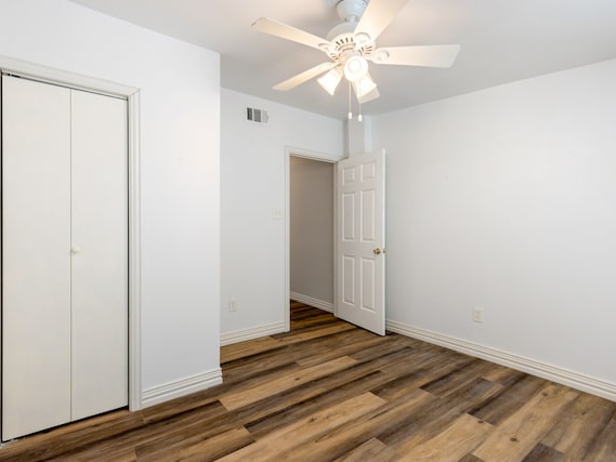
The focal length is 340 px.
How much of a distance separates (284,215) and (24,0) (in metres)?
2.56

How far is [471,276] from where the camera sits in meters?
3.23

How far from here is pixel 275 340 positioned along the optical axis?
348 centimetres

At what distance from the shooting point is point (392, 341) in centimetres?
352

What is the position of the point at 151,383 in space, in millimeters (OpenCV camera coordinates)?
(-1038, 1009, 2218)

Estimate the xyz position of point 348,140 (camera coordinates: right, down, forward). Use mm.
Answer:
(489, -1112, 4154)

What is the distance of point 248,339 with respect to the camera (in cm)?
346

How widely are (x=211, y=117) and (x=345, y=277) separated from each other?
2.46 meters

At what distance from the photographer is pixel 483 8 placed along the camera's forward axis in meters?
1.89

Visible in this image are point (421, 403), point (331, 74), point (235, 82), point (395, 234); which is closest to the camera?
point (331, 74)

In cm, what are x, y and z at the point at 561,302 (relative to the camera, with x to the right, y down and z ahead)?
(200, 56, 270)

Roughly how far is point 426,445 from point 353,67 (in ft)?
6.79

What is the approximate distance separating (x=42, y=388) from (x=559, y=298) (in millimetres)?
3599

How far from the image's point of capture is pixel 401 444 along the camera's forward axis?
1888 mm

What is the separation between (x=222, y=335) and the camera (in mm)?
3294

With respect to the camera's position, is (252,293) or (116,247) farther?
(252,293)

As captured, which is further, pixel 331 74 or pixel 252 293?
pixel 252 293

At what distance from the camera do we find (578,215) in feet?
8.53

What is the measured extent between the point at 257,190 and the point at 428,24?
2.12 metres

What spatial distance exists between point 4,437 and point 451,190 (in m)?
3.73

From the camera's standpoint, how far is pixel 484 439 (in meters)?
1.94

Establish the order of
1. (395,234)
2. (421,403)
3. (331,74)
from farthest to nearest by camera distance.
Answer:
(395,234) > (421,403) > (331,74)

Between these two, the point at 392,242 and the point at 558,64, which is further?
the point at 392,242
